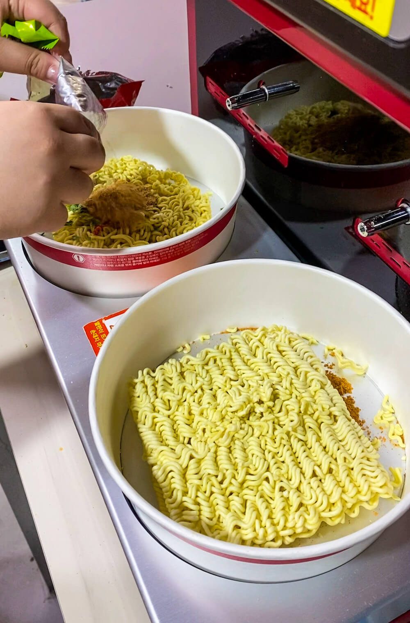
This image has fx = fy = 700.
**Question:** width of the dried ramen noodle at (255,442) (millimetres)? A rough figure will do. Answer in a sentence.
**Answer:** The estimated width of the dried ramen noodle at (255,442) is 124 millimetres.

